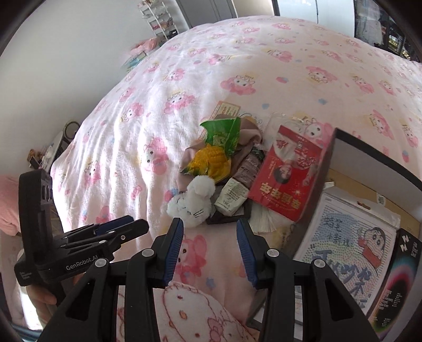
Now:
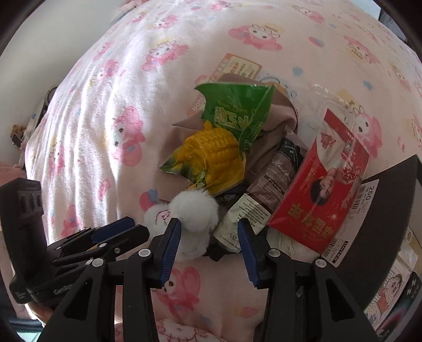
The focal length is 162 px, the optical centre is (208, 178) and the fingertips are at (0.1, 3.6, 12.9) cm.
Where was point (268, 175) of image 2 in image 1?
[243, 166]
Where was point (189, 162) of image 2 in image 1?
[198, 168]
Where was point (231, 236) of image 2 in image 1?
[225, 202]
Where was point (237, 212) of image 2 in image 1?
[227, 188]
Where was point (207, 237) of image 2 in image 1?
[209, 203]
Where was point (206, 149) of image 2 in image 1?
[207, 155]
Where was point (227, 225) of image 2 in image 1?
[222, 196]
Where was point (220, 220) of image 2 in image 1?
[217, 192]
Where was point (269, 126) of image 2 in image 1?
[244, 141]
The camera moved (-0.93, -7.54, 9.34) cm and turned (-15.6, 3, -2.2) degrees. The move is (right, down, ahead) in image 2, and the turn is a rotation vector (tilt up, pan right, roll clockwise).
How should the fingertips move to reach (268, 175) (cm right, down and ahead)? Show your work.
Match in image 1: (243, 166)
Lens distortion: small
Corrected for the turn = (243, 166) rotated by (15.6, -3, 2.2) degrees = (237, 121)
Disparity in y = 121 - 175 = -54 px
Pixels from centre = 121 - 178 = -57 px
Depth = (focal length * move down - pixels from centre * move ahead) / disparity = (162 * (-7.54) - (-57) * 9.34) / (-54) = (-1221.48 - (-532.38)) / (-54) = -689.1 / (-54) = 12.8 cm
Right of the camera: about 4.9 cm
Down from the camera: about -0.2 cm
From the fingertips = (right, down, depth) - fingertips = (4.9, -0.2, 12.8) - (0.1, 3.6, 12.9) = (4.8, -3.8, -0.1) cm
If I closed now, would that point be between the fingertips? no
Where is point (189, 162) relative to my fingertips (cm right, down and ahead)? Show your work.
Match in image 1: (198, 168)
Lens distortion: small
Corrected for the turn = (198, 168) rotated by (15.6, -3, 2.2) degrees = (190, 121)
Disparity in y = 121 - 162 = -41 px
Pixels from centre = 121 - 178 = -57 px
Depth = (focal length * move down - pixels from centre * move ahead) / disparity = (162 * (-7.54) - (-57) * 9.34) / (-41) = (-1221.48 - (-532.38)) / (-41) = -689.1 / (-41) = 16.8 cm
Right of the camera = (x - centre x) * depth / focal length = (189 - 208) * 16.8 / 162 = -2.0 cm
Down from the camera = (y - centre y) * depth / focal length = (162 - 178) * 16.8 / 162 = -1.7 cm
From the fingertips = (right, down, depth) - fingertips = (-2.0, -1.7, 16.8) - (0.1, 3.6, 12.9) = (-2.1, -5.3, 3.9) cm
If I closed now, would that point be between the fingertips? no
